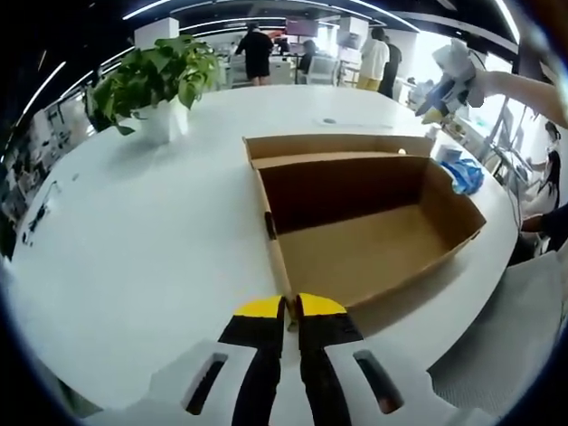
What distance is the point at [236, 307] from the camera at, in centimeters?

Depth: 18.7 centimeters.

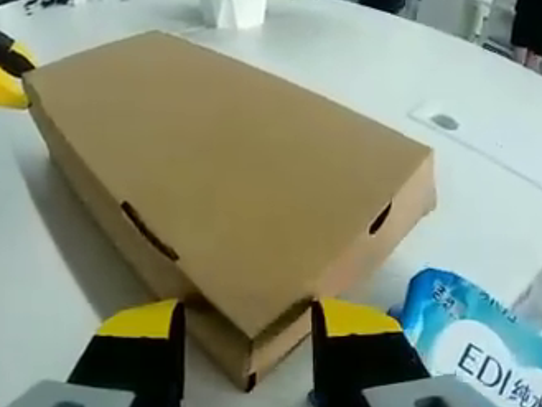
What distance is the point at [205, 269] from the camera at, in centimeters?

Depth: 11.8 centimeters.

